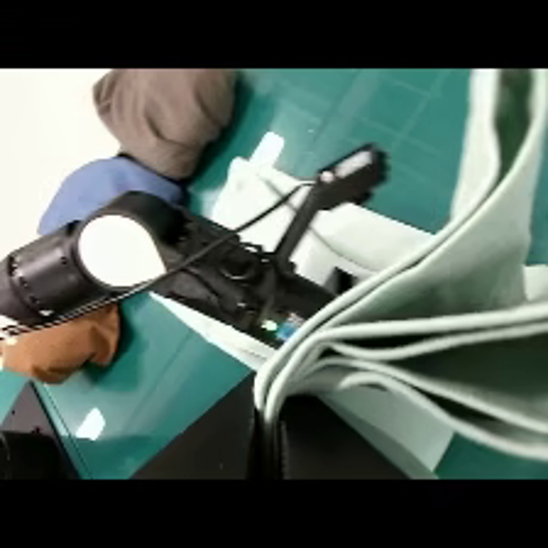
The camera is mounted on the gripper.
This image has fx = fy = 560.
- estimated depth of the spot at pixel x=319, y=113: 59.1 cm
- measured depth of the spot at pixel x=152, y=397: 67.3 cm
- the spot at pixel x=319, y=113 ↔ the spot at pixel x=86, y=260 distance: 32.7 cm
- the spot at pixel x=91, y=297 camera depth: 40.7 cm
